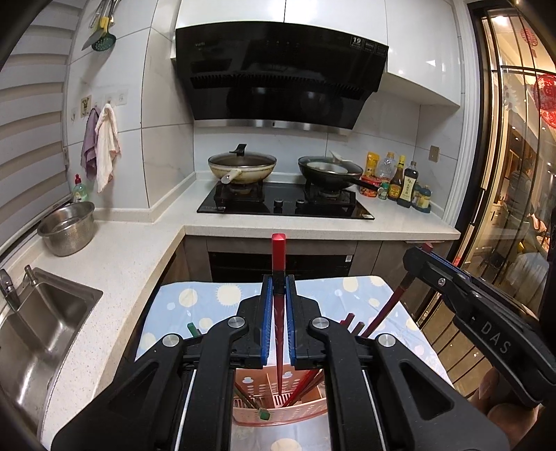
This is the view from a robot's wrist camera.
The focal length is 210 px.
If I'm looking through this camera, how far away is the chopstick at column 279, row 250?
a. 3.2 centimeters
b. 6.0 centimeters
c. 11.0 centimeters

c

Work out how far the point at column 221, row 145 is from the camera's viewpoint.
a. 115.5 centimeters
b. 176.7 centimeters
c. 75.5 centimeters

a

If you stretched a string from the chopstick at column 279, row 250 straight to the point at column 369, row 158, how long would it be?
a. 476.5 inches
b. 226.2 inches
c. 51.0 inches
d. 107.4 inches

c

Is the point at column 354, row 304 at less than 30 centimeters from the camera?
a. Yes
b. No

b

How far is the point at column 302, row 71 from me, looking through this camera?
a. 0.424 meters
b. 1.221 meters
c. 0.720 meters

c

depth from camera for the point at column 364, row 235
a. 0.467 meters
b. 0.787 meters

b

